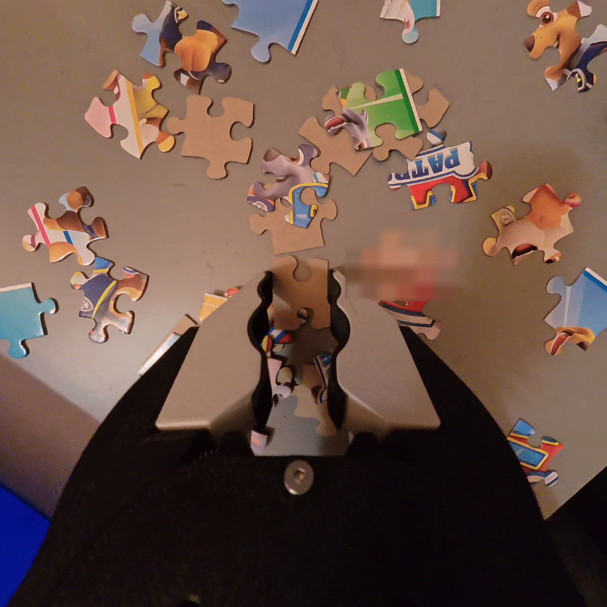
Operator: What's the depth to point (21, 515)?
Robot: About 15.9 centimetres.
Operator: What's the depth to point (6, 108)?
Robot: About 14.7 centimetres.
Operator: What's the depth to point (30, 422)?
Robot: About 16.2 centimetres.
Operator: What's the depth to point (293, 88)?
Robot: About 14.6 centimetres.
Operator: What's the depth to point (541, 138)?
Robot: About 14.4 centimetres.
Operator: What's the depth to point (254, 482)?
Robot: About 4.9 centimetres.
